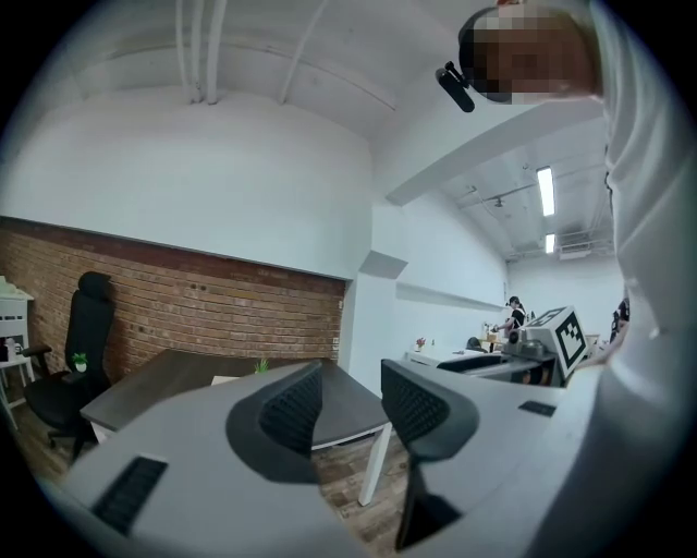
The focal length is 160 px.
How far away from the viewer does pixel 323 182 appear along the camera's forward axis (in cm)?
127.1

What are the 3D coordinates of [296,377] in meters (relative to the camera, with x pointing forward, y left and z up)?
(0.088, 0.032, -0.059)

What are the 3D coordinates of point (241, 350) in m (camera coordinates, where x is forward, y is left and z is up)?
(0.975, 0.753, -0.497)

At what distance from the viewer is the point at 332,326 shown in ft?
4.378

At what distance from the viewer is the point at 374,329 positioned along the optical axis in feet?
4.218

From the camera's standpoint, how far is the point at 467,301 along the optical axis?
8.077 ft

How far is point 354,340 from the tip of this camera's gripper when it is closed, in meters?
1.161

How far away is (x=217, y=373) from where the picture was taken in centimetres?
67.1

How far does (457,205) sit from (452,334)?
219.7 cm

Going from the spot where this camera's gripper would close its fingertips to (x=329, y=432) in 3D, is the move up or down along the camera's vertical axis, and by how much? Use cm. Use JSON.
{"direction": "down", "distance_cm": 49.1}

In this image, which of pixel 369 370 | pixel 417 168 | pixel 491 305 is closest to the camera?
pixel 417 168

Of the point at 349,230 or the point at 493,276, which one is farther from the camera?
the point at 493,276

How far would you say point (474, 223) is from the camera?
289.5cm

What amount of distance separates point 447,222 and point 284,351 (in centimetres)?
268.6

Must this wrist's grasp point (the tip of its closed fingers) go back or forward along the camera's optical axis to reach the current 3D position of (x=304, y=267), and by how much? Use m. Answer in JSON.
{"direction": "forward", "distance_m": 1.025}

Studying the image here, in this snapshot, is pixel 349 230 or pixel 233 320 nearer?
pixel 233 320

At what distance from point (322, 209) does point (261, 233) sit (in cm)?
50.9

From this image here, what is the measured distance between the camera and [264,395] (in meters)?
0.065

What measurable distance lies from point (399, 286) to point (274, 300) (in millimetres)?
1206

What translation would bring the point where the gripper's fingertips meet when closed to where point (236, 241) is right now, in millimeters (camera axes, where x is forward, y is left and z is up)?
(813, 729, 297)

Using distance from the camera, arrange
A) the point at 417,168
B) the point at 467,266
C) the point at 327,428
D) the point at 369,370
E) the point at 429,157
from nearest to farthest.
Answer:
the point at 327,428 → the point at 429,157 → the point at 417,168 → the point at 369,370 → the point at 467,266

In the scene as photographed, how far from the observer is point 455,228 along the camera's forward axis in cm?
238.4

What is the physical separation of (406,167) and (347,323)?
4.333ft

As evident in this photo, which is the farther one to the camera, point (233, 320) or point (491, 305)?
point (491, 305)

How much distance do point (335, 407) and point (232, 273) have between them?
104.7 cm

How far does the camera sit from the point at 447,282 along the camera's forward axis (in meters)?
2.027

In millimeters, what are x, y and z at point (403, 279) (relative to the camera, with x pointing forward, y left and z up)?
(1601, -545, -3)
